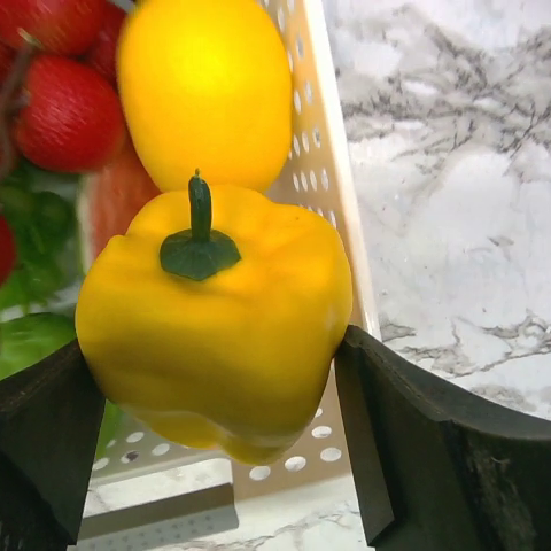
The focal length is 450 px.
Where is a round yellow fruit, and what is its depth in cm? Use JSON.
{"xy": [203, 86], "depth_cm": 14.6}
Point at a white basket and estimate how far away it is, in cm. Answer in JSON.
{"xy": [318, 149], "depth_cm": 16.3}
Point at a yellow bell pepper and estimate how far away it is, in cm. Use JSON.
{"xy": [215, 321], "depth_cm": 10.1}
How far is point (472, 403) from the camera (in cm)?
8.1
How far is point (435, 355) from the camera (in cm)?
25.1
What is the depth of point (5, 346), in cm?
18.1
